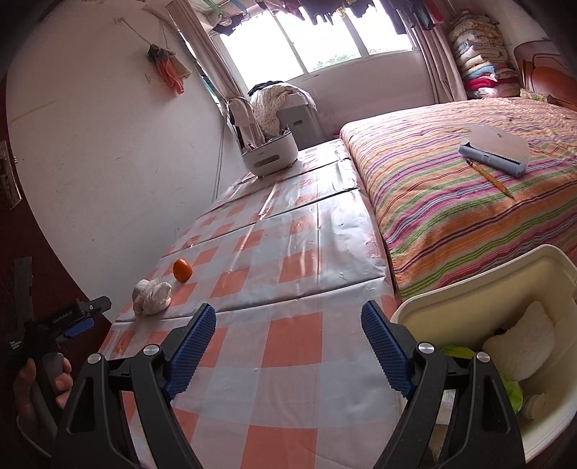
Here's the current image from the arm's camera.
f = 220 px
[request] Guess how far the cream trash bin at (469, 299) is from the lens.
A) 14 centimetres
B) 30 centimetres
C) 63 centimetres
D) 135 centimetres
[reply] A) 14 centimetres
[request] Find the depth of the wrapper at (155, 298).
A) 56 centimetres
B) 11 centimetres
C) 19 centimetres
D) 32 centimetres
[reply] D) 32 centimetres
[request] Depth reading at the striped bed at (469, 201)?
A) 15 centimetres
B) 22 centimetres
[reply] B) 22 centimetres
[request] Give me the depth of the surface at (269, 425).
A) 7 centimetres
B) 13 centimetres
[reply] B) 13 centimetres
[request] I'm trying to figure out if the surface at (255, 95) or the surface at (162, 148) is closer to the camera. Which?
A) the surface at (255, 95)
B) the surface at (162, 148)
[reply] B) the surface at (162, 148)
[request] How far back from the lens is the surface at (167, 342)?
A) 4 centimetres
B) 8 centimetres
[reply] B) 8 centimetres
